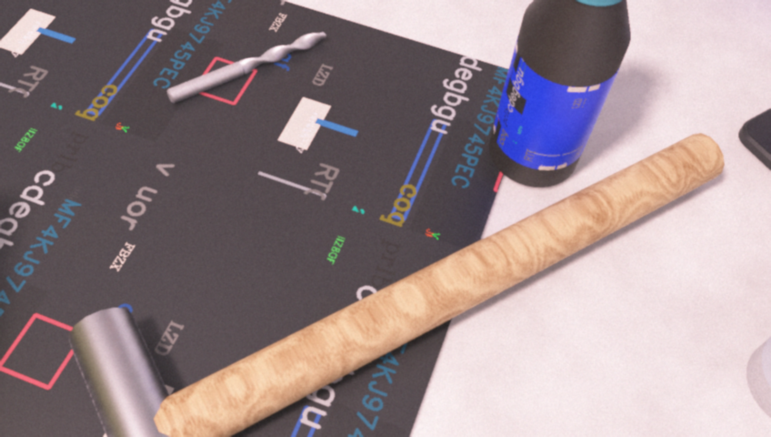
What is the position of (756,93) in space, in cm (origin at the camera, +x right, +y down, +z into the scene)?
(21.2, -7.2, 43.6)

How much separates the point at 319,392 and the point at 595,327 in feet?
0.42

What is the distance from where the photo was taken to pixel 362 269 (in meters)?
0.36

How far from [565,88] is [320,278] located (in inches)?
5.43

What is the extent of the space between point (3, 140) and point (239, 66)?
0.12 m

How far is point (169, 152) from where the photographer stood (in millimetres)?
386

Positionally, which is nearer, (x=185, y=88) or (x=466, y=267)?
(x=466, y=267)

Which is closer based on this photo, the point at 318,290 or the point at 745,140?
the point at 318,290

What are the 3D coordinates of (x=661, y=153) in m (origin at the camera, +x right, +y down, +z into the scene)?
(0.135, -0.032, 0.374)

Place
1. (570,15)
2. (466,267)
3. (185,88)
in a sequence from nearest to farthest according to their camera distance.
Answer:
(570,15) → (466,267) → (185,88)

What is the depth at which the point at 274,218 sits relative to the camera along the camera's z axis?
368 millimetres

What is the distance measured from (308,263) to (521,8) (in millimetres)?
219

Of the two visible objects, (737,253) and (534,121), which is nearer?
(534,121)

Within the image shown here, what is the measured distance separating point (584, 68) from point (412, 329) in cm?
13.0

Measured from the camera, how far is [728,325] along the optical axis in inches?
13.90

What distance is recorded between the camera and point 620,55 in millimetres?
319

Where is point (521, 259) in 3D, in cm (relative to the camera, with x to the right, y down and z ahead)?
(6.0, 1.8, 33.6)

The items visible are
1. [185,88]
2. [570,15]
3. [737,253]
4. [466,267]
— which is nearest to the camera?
[570,15]

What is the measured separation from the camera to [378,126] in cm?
40.3

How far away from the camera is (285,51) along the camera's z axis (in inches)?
16.63

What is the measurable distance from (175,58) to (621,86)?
0.822ft

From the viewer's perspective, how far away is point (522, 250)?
33.7cm

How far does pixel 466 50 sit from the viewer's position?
0.44 metres
